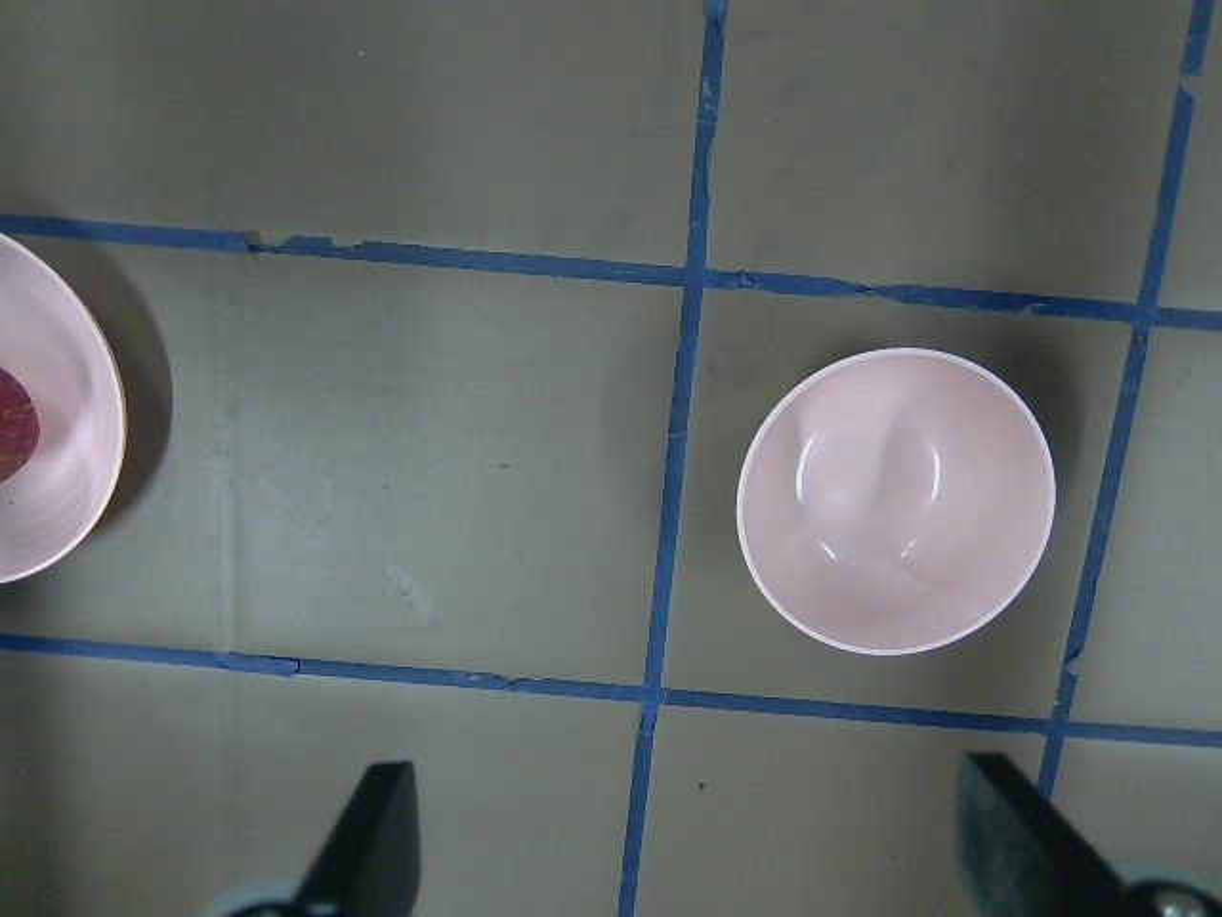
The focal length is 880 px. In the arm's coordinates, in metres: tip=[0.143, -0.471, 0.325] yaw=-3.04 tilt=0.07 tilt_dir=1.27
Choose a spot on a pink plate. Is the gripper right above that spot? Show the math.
Pink plate: pixel (898, 486)
Spot straight below the gripper: (654, 471)
Gap right in the picture ≈ 0.132 m
Gap up in the picture ≈ -0.009 m
Picture right, in the arm's axes = (cos(yaw), sin(yaw)) = (cos(-3.04), sin(-3.04)) = (-0.995, -0.101)
Picture up, in the arm's axes = (-sin(yaw), cos(yaw)) = (0.101, -0.995)
Move = gap right × picture right + gap up × picture up = 0.132 × (-0.995, -0.101) + (-0.009) × (0.101, -0.995) = (-0.132, -0.004) m
Goal = tip + move = (0.143, -0.471) + (-0.132, -0.004) = (0.011, -0.475) m
Length of the move = √((-0.132)² + (-0.004)²) = 0.132 m
Lined up (within 0.02 m)? 0.132 ≥ 0.02, so no
